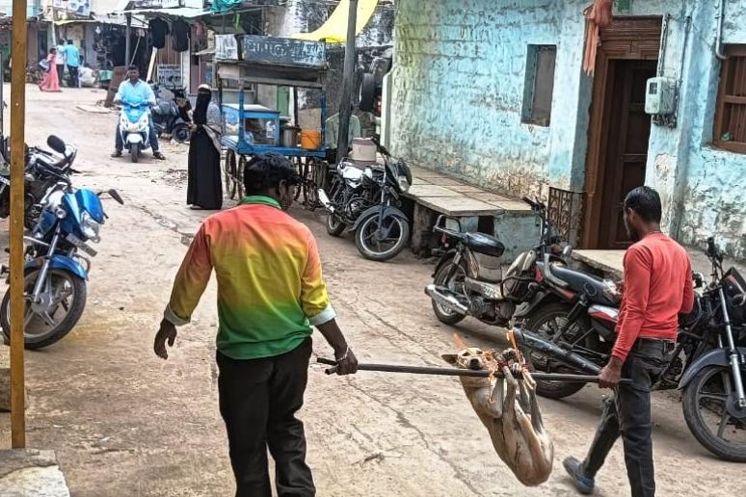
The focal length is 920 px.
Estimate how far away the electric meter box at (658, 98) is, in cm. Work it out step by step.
Edges: (660, 76), (660, 115)
Actual span ≈ 34.8 cm
Span in the image = 115 − 76 = 39 px
Depth = focal length × actual span ÷ span in the image = 920 × 34.8 ÷ 39 = 820.9 cm
